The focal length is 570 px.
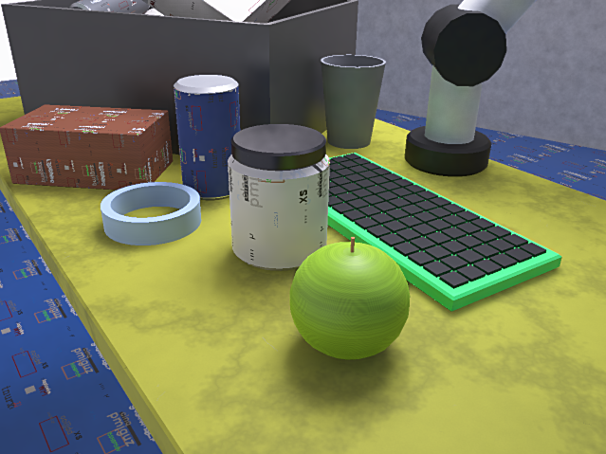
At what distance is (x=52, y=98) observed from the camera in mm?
787

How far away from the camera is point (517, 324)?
0.424m

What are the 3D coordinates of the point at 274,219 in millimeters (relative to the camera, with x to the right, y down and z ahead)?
(-23, -6, 458)

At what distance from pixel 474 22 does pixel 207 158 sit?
1.051 feet

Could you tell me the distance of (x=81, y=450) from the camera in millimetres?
1310

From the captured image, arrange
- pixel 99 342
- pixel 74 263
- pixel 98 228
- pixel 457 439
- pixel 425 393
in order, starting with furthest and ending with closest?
pixel 98 228, pixel 74 263, pixel 99 342, pixel 425 393, pixel 457 439

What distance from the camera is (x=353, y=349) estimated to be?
35.5 cm

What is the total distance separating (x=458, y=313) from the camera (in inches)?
17.14

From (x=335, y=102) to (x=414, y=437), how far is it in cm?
50.1

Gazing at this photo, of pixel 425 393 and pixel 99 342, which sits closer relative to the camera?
pixel 425 393

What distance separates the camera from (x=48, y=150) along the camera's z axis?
2.038 feet

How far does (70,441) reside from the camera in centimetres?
133.4

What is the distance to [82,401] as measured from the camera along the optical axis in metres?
1.447

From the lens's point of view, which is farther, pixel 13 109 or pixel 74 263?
pixel 13 109

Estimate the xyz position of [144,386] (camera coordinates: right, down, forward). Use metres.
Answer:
(-0.101, 0.102, 0.361)

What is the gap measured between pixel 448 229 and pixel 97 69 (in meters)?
0.498

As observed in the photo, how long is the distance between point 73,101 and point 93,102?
35 millimetres

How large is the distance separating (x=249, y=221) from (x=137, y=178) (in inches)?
8.53

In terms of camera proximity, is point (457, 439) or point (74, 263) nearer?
point (457, 439)

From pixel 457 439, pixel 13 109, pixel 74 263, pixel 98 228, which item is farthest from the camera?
pixel 13 109

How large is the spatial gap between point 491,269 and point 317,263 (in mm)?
173

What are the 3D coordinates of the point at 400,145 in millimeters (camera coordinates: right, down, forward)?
(135, -113, 783)

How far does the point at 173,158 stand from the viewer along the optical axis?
2.380ft
